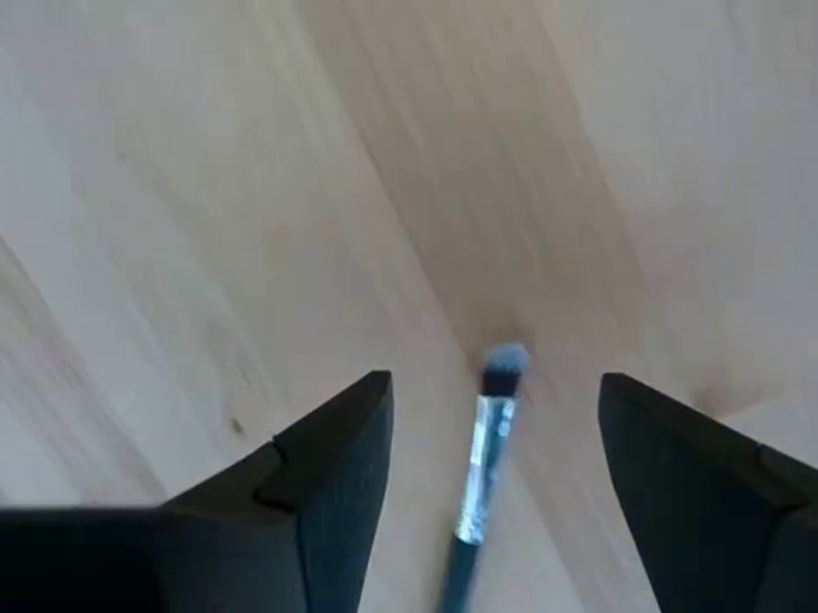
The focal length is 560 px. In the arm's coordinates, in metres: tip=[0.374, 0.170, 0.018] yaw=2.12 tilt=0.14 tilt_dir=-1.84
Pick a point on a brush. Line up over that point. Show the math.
Brush: pixel (508, 356)
Spot straight below the gripper: (504, 347)
Error right in the image ≈ 0.001 m
Error up in the image ≈ -0.003 m
Image right, in the arm's axes = (cos(yaw), sin(yaw)) = (cos(2.12), sin(2.12)) = (-0.522, 0.853)
Image up, in the arm's axes = (-sin(yaw), cos(yaw)) = (-0.853, -0.522)
Move = error right × image right + error up × image up = 0.001 × (-0.522, 0.853) + (-0.003) × (-0.853, -0.522) = (0.002, 0.002) m
New position = tip + move = (0.374, 0.170) + (0.002, 0.002) = (0.376, 0.172) m
Length of the move = √(0.002² + 0.002²) = 0.003 m
Lined up before the move (within 0.02 m)? 0.003 < 0.02, so yes
